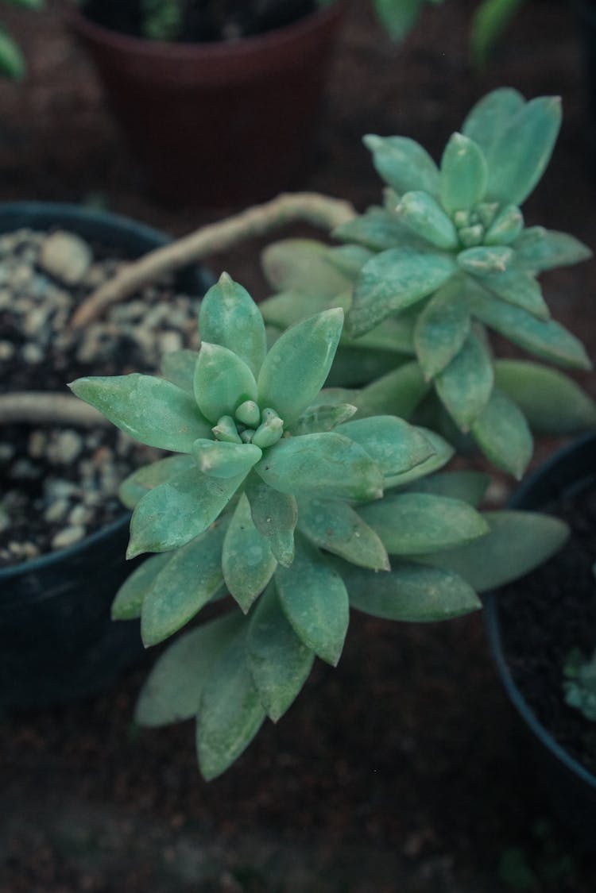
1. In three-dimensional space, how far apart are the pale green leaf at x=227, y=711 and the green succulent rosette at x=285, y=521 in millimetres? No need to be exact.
60 millimeters
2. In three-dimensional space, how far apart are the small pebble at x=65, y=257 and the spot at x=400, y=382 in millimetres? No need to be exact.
146 millimeters
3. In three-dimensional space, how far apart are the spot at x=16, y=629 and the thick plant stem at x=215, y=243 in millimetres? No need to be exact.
123 millimeters
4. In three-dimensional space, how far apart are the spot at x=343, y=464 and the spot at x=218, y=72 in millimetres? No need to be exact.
270 millimeters
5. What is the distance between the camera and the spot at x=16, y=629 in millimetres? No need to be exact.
407 millimeters
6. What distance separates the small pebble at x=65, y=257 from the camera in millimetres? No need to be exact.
470 millimeters
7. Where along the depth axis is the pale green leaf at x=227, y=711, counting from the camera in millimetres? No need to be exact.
350 millimeters
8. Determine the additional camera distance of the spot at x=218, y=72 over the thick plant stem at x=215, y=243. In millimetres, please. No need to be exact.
112 millimeters
